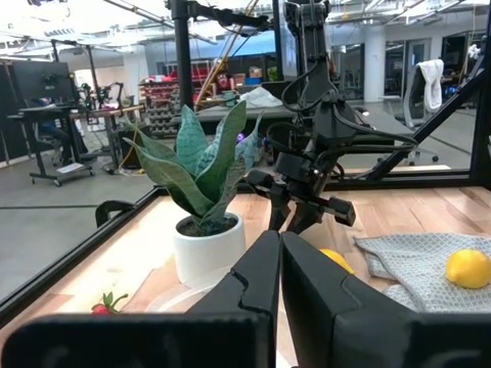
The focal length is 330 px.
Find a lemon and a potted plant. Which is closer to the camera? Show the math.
Lemon: pixel (469, 267), depth ≈ 35.3 cm
Potted plant: pixel (201, 172), depth ≈ 39.7 cm
Compare the depths: 35.3 < 39.7
Closer: lemon
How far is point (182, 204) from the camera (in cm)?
40.3
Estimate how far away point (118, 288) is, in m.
0.420
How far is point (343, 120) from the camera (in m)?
0.447
